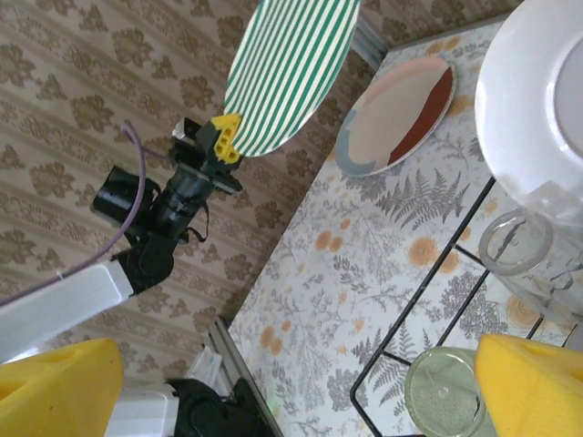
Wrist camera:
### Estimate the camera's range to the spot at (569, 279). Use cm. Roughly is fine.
24 centimeters

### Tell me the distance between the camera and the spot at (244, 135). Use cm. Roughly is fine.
45 centimeters

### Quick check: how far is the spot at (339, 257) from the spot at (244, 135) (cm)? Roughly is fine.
26 centimeters

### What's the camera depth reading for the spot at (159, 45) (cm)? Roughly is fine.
67 centimeters

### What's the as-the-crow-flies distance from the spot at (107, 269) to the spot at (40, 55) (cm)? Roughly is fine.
43 centimeters

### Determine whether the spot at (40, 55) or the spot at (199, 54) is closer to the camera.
the spot at (40, 55)

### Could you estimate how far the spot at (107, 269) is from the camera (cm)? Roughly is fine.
43 centimeters

